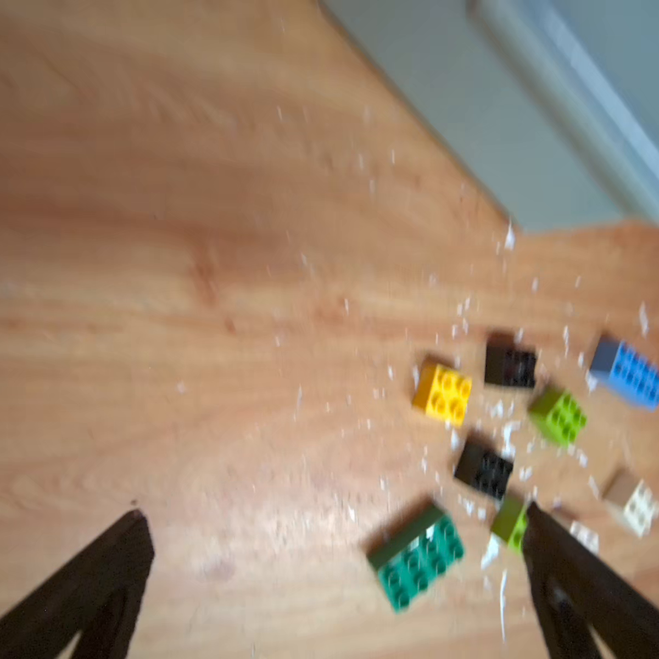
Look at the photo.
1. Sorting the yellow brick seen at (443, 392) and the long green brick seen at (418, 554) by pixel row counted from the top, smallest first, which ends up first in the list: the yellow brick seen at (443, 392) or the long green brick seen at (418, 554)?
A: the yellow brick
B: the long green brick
A: the yellow brick
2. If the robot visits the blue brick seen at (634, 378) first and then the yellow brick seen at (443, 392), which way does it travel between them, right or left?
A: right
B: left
B: left
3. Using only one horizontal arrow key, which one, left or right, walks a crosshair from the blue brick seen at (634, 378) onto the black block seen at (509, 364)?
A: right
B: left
B: left
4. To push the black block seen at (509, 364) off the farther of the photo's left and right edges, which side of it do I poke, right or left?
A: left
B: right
B: right
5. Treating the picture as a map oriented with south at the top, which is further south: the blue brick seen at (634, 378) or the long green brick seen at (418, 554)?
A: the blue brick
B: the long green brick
A: the blue brick
